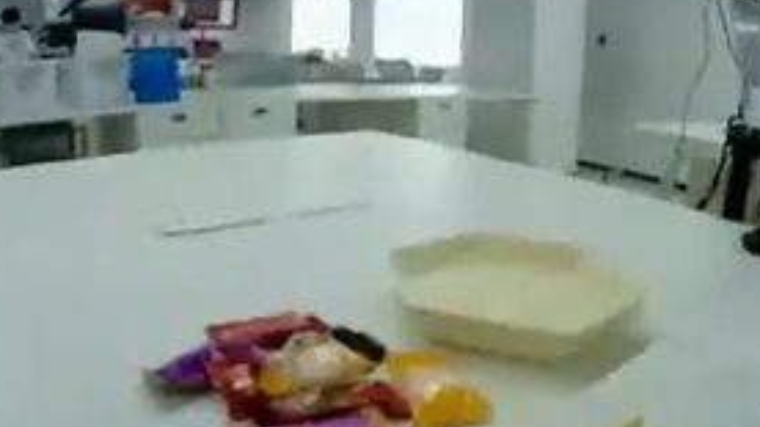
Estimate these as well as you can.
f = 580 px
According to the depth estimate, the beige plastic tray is 19 inches from the camera.
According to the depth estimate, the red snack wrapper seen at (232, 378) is 13 inches from the camera.
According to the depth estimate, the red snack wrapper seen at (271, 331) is 15 inches from the camera.
